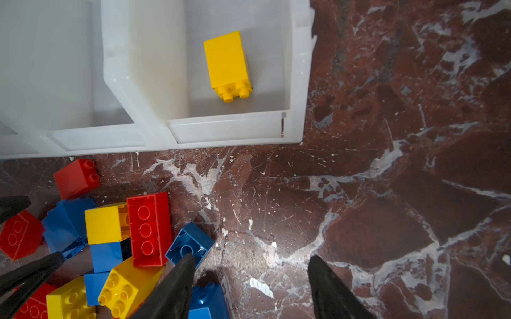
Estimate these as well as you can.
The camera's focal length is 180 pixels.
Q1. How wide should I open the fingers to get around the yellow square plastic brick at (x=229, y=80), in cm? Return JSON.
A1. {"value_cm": 3.2}

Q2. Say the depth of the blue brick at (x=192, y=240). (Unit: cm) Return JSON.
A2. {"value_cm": 17.7}

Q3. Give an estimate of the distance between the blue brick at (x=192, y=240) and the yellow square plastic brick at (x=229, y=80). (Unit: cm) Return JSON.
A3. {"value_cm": 14.4}

